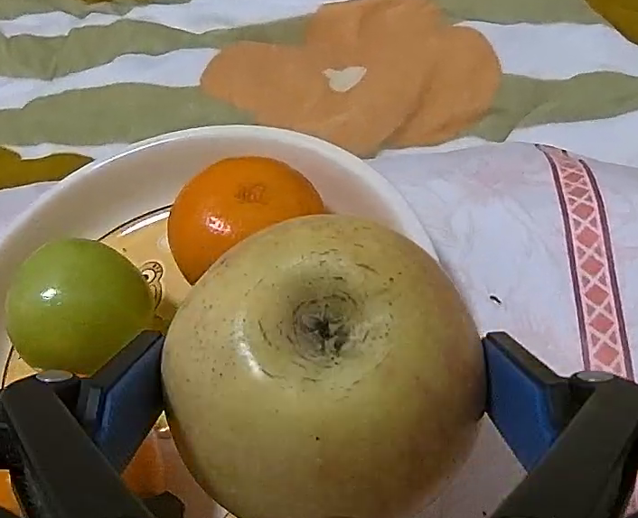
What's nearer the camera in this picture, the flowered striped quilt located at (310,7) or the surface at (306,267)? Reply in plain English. Pretty sure it's the surface at (306,267).
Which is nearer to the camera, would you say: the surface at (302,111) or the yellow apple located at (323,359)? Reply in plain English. Should be the yellow apple located at (323,359).
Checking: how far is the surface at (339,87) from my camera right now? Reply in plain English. About 59.4 cm from the camera.
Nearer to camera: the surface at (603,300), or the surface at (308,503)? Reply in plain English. The surface at (308,503) sits closer.
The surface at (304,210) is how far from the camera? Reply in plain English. Roughly 23.5 cm.
